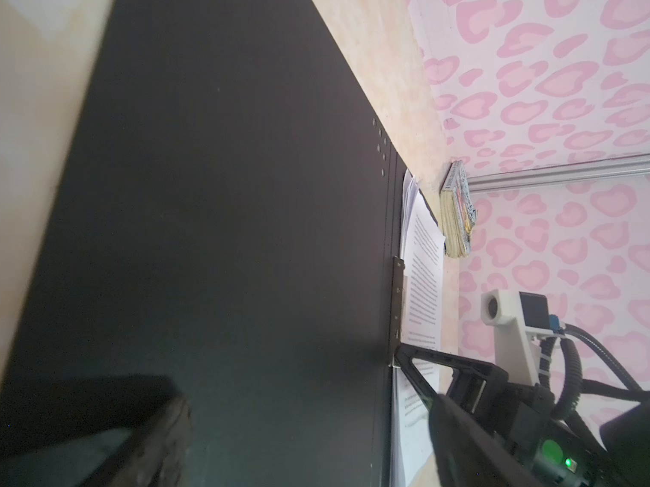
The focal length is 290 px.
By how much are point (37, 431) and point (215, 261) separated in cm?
6.3

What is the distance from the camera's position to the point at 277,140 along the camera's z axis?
14.3cm

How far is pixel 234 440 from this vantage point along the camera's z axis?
115 mm

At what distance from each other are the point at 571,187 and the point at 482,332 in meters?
0.393

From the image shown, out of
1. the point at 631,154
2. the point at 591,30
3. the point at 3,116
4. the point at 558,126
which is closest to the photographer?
the point at 3,116

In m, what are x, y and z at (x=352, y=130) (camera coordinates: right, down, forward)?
(0.020, -0.079, 0.219)

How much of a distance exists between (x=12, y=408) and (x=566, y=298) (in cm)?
89.8

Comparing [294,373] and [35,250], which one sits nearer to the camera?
[35,250]

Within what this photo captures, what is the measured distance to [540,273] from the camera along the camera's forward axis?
0.733 m

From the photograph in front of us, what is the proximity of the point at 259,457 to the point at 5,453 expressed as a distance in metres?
0.091

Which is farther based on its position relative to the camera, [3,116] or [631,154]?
[631,154]

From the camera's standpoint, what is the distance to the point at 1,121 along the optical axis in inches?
2.39

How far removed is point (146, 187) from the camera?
87mm

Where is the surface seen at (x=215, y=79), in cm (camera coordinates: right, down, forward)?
(-4.4, -6.1, 11.2)

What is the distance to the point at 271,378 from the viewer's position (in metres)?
0.134

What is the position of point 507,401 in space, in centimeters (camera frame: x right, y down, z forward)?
(14.4, 11.8, 23.8)

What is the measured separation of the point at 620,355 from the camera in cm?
63.9

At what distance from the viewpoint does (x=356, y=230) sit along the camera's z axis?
8.64 inches

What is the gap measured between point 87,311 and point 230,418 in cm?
6.9

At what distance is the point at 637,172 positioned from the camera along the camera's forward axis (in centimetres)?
67.9

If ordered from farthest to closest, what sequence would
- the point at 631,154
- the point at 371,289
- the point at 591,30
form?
the point at 631,154, the point at 591,30, the point at 371,289

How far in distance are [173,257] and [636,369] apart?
893mm

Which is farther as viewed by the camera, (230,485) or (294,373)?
(294,373)
